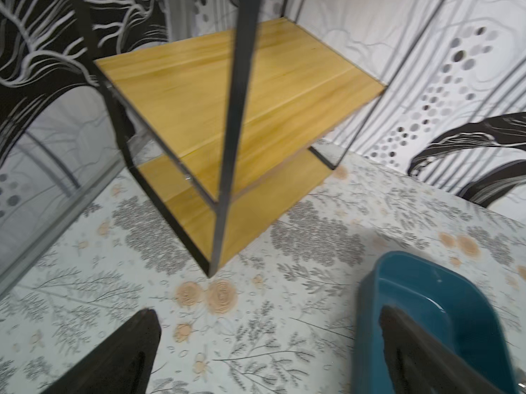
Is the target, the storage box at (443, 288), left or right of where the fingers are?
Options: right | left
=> right
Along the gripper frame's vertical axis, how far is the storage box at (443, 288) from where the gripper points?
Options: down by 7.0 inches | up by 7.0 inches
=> down by 7.0 inches
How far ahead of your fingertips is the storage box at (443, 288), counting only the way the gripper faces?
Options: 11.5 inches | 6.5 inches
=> 6.5 inches
